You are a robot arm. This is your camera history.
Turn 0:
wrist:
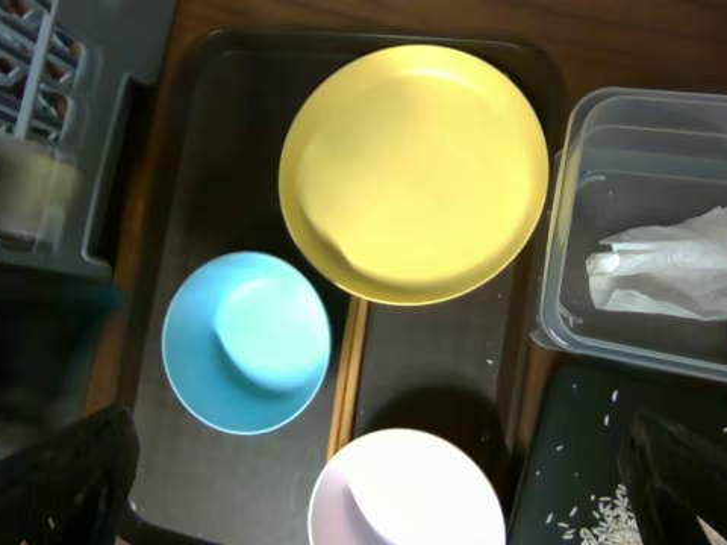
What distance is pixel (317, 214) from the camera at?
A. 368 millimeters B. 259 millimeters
A
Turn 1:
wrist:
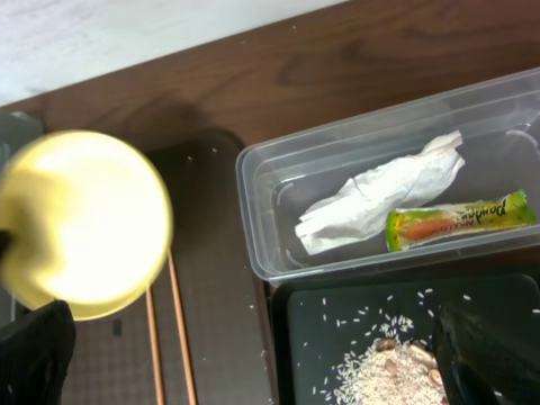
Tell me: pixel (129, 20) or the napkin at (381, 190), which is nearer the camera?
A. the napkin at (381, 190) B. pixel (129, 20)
A
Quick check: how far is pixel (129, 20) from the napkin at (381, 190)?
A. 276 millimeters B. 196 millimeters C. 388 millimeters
C
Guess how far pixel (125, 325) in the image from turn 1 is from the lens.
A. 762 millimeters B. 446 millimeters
B
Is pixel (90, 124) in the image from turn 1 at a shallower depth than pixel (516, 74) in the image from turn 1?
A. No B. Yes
A
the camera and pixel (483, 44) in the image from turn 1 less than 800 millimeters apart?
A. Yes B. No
A
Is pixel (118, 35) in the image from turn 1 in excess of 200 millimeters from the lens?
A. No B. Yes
B
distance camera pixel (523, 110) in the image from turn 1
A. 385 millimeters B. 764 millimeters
A
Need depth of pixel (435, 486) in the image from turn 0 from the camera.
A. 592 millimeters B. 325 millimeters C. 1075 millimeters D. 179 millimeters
B
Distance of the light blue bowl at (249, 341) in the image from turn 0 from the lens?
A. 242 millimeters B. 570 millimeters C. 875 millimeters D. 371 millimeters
D
